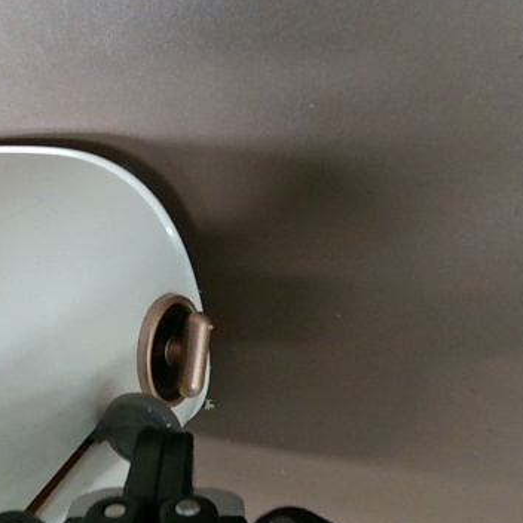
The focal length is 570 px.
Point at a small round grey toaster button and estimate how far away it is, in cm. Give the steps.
Location: (135, 419)
Opposite edges: (101, 440), (165, 403)
Size in the image = sqrt((165 - 101)^2 + (440 - 403)^2) = 74 px
True size: about 2.1 cm
Depth = focal length * true size / size in the image = 570 * 2.1 / 74 = 16.2 cm
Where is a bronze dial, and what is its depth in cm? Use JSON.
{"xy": [180, 349], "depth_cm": 20.1}
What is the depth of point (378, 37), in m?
0.171
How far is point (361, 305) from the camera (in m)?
0.213
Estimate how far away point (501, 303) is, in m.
0.191
